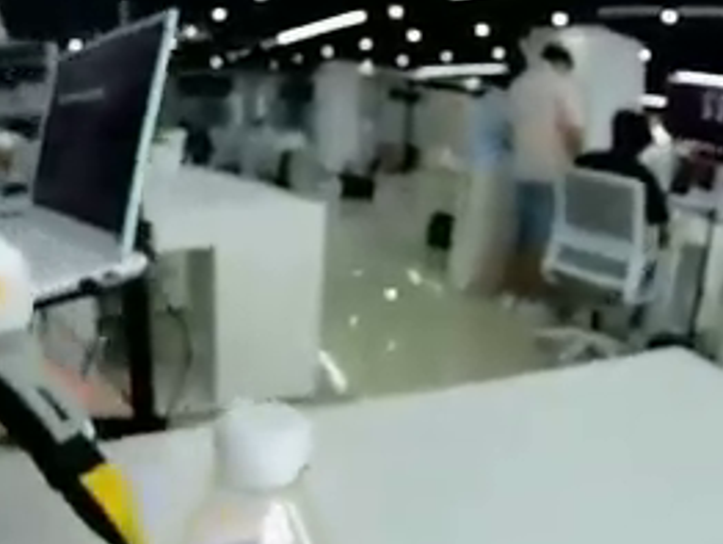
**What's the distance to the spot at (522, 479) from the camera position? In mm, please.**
It's about 482mm away.

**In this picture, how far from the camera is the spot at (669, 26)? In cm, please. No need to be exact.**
I'd say 431cm.

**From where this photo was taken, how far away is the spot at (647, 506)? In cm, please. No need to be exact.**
That's 45cm.

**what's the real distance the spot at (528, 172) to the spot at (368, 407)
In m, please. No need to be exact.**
Best guess: 3.01m.

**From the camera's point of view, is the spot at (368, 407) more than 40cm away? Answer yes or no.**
Yes

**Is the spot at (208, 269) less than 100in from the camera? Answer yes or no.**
Yes

